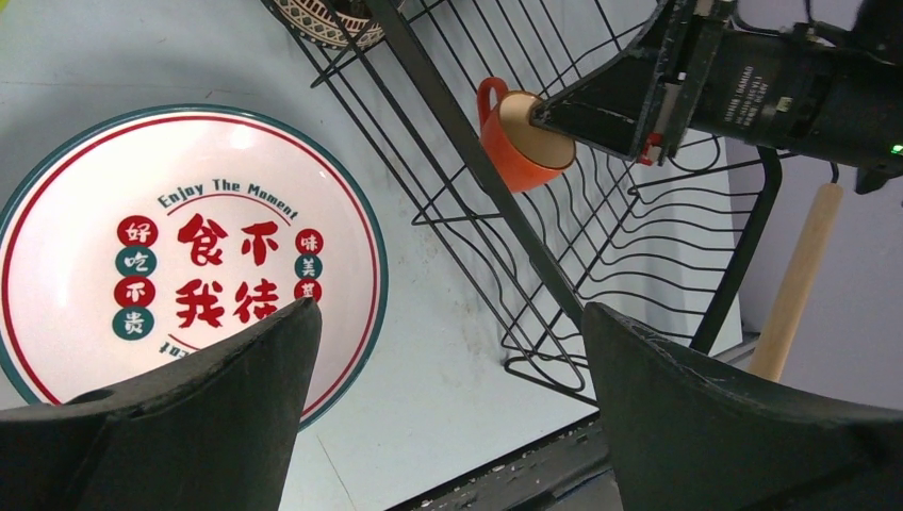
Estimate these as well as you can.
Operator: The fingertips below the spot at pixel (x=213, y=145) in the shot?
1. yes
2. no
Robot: 1.
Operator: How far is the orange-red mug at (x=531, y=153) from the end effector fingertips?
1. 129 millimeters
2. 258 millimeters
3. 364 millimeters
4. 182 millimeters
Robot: 4.
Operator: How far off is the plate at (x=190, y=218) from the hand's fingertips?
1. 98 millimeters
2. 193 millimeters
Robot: 2.
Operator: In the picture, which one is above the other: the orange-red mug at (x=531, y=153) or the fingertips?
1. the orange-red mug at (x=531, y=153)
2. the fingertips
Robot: 1.
